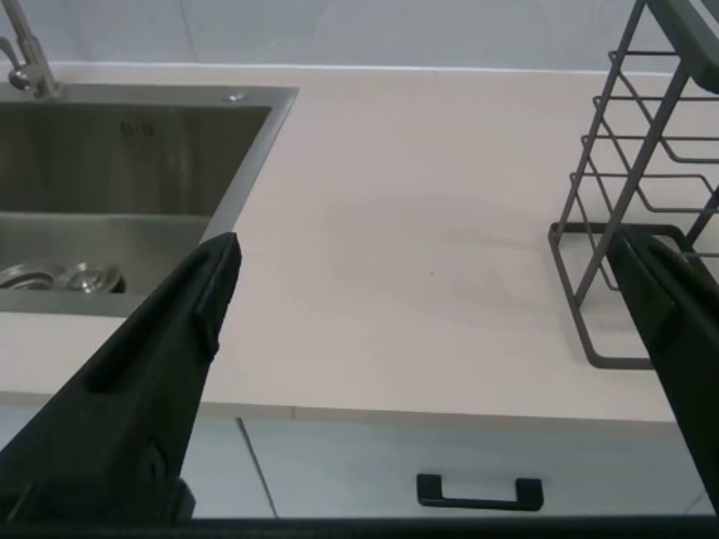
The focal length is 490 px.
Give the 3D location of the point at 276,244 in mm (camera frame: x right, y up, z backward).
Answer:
(-69, 20, -416)

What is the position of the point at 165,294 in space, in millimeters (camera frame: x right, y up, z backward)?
(-39, -5, -102)

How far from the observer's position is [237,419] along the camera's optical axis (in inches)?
12.42

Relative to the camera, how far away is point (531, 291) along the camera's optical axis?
36.5cm

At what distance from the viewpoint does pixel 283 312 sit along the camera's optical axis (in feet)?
1.173

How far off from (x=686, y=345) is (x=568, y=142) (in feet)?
1.652

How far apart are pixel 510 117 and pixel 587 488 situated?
0.422 m

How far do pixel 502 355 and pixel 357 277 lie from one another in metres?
0.125

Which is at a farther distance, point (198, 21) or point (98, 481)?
point (198, 21)

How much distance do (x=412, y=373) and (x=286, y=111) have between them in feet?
1.345

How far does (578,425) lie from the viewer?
11.28 inches

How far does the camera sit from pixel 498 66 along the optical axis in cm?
71.0

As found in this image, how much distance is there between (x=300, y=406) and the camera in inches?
11.76

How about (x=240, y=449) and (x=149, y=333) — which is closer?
(x=149, y=333)

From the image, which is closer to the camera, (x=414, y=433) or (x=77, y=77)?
(x=414, y=433)

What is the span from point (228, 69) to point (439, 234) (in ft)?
1.531

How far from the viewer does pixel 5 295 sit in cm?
38.2

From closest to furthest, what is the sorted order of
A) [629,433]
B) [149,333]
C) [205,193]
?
[149,333], [629,433], [205,193]

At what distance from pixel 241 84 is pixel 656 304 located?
670 mm

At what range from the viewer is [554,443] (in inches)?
12.10

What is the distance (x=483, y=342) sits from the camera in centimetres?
33.0

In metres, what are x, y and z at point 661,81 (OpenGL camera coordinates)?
(0.428, 0.267, -0.673)

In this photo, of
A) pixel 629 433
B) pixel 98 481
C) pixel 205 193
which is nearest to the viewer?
pixel 98 481
